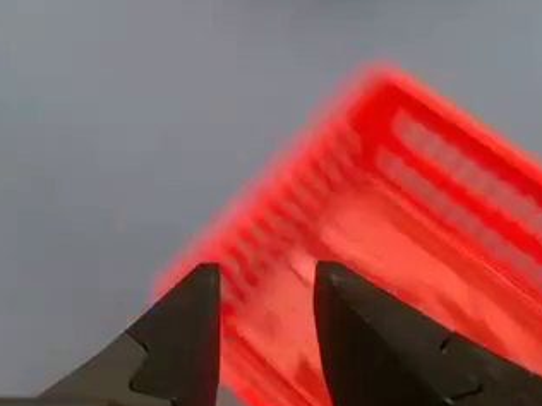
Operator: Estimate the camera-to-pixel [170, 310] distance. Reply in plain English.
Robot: Maybe 8.1 centimetres.
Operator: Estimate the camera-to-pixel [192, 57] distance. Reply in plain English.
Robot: Maybe 25.7 centimetres.
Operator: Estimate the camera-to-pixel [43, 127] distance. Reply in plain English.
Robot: Maybe 24.3 centimetres.
